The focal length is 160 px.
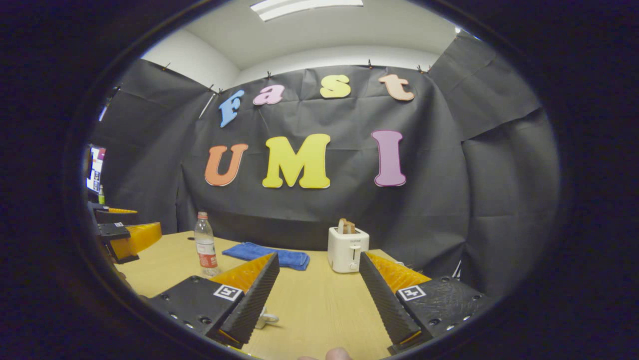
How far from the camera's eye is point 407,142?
67.8cm

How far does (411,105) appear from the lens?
696mm

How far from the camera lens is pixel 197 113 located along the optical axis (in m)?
0.970

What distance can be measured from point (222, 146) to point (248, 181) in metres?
0.398

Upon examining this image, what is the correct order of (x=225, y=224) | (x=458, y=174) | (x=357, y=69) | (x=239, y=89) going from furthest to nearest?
(x=239, y=89), (x=357, y=69), (x=225, y=224), (x=458, y=174)

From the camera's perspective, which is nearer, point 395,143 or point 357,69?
point 395,143

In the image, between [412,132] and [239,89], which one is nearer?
[412,132]

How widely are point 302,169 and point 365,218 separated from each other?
409mm

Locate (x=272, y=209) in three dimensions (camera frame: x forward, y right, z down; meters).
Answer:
(0.765, -0.244, 0.141)

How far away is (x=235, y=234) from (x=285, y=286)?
0.547 metres

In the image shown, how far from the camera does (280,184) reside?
2.620 feet

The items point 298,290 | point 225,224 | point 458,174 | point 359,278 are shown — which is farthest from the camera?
point 225,224

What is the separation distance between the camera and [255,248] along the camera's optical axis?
0.643 metres

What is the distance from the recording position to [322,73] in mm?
914

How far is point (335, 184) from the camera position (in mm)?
740

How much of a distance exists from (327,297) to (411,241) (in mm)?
523

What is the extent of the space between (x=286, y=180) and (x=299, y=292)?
1.936 ft

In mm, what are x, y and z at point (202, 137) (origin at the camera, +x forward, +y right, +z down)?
(959, -944, -421)

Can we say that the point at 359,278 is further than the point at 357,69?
No

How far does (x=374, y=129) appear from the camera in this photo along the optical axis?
735mm

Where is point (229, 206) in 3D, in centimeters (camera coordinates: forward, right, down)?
(79.5, -52.6, 14.1)

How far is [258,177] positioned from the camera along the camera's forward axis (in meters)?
0.817

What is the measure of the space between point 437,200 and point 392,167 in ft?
0.978
